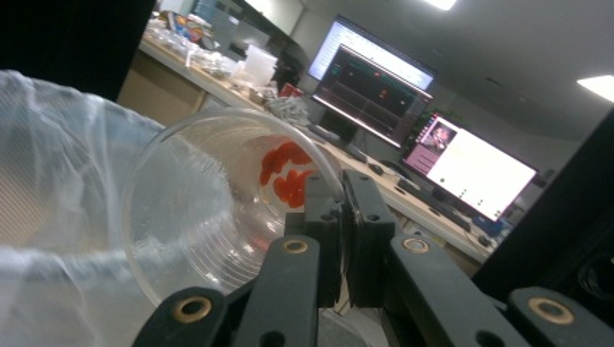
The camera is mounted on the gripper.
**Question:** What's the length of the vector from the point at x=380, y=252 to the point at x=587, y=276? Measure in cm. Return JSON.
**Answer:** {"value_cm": 129.2}

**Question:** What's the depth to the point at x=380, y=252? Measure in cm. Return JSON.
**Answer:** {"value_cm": 7.6}

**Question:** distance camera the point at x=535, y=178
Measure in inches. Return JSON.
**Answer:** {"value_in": 59.7}

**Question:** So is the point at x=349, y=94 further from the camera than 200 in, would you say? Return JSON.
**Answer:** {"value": false}

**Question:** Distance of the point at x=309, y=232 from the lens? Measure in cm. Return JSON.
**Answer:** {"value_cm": 8.0}

